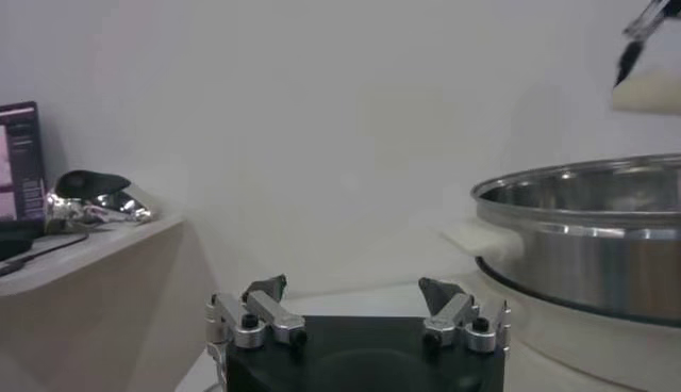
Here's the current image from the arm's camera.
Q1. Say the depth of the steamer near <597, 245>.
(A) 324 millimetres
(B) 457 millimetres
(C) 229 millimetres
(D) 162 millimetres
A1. C

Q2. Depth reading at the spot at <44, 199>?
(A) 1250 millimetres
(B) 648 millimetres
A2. B

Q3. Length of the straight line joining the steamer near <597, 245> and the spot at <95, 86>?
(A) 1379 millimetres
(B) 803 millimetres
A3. B

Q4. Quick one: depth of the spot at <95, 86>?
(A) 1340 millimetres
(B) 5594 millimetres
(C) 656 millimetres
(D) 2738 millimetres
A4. C

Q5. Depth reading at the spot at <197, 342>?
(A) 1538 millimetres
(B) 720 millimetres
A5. B

